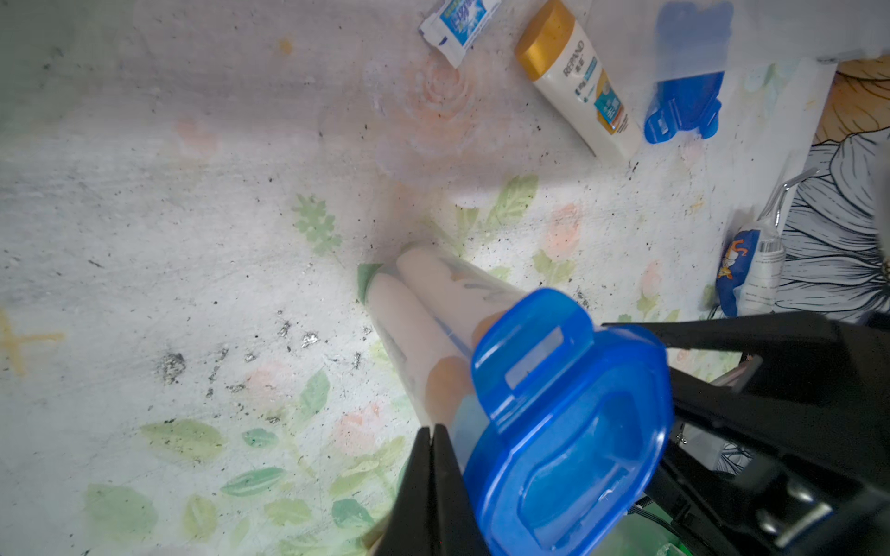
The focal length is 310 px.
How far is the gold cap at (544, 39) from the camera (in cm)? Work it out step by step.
Real span ≈ 2.7 cm
Edge pixels: (527, 27), (561, 51)
Span in the image = √((561 - 527)² + (51 - 27)²) = 42 px
Depth = focal length × real span / span in the image = 310 × 2.7 / 42 = 19.9 cm
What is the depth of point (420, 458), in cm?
7.9
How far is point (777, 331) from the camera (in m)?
0.123
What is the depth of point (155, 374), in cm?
16.8
